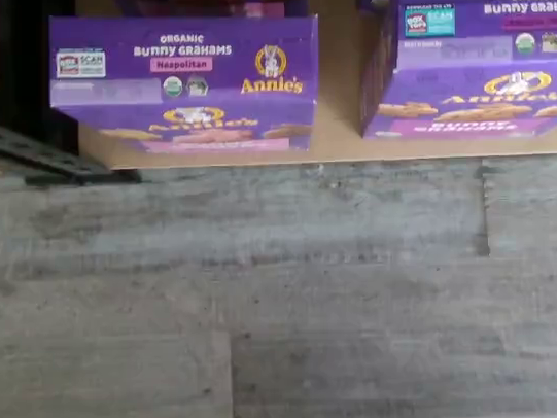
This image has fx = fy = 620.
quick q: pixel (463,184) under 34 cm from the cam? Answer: no
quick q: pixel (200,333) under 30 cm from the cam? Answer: no
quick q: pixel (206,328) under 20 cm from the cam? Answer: no
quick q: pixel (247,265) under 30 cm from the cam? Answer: no
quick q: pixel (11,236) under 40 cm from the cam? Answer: no
